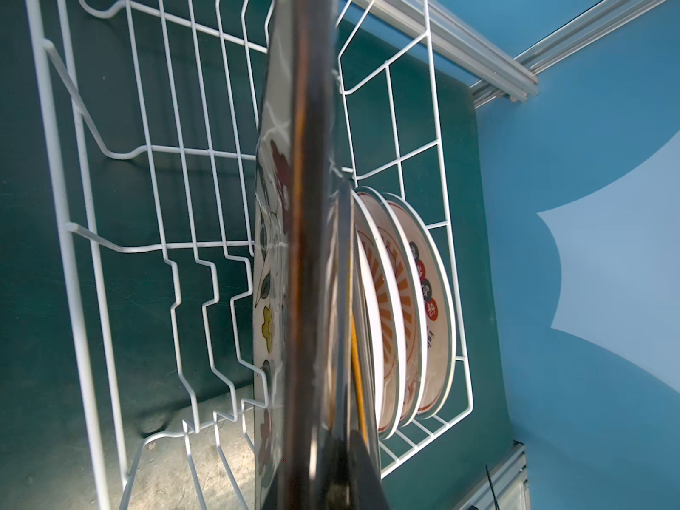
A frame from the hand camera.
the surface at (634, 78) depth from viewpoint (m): 0.512
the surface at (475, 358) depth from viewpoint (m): 0.555
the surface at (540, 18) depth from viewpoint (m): 0.520
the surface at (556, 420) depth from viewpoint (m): 0.582
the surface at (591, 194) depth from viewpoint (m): 0.548
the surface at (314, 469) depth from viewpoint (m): 0.058
